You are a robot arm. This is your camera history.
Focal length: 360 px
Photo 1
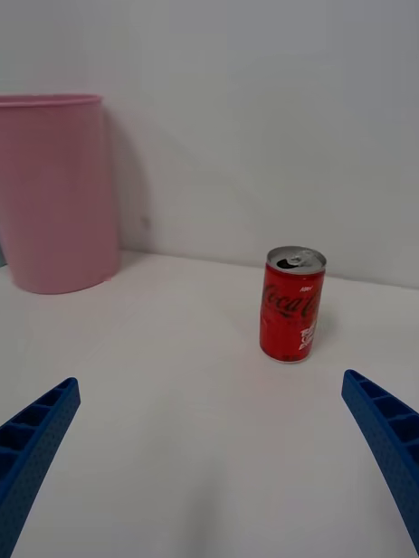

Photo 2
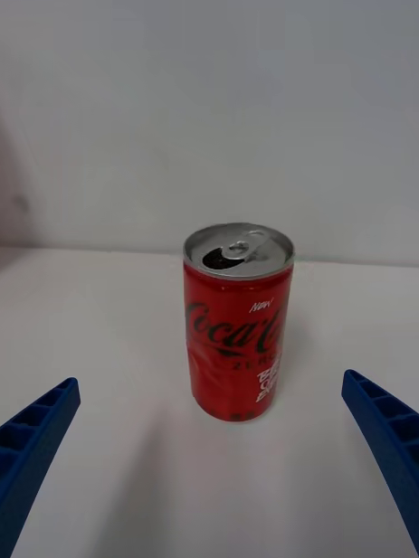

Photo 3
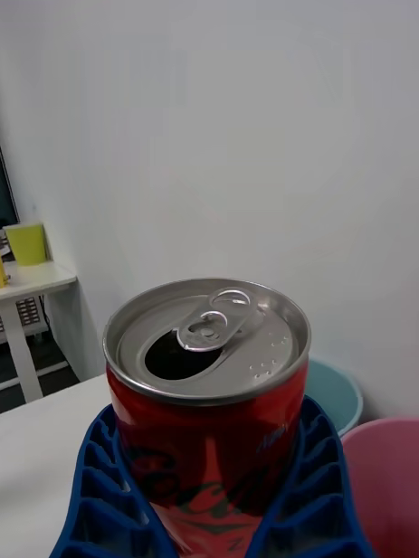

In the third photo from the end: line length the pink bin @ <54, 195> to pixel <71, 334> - 15.7 centimeters
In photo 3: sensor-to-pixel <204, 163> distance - 54.0 centimeters
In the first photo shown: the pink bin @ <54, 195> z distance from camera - 39.9 centimeters
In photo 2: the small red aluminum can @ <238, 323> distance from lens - 15.9 centimeters
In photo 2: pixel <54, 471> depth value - 17.9 centimeters
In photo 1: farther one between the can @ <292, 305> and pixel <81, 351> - pixel <81, 351>
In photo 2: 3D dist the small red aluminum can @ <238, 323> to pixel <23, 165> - 29.1 centimeters
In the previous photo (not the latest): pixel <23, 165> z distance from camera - 33.8 centimeters
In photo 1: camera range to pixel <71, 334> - 38.1 centimeters
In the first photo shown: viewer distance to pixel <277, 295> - 30.6 centimeters
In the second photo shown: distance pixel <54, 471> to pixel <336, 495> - 14.0 centimeters
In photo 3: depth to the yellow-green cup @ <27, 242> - 187.6 centimeters
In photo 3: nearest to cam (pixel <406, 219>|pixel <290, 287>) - pixel <406, 219>
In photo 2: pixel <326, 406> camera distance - 21.0 centimeters
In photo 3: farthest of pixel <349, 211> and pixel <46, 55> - pixel <46, 55>
